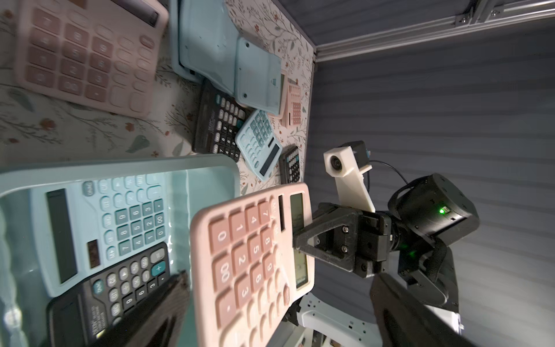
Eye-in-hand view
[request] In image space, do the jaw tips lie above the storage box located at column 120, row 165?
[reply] no
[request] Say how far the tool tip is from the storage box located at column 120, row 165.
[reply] 152 mm
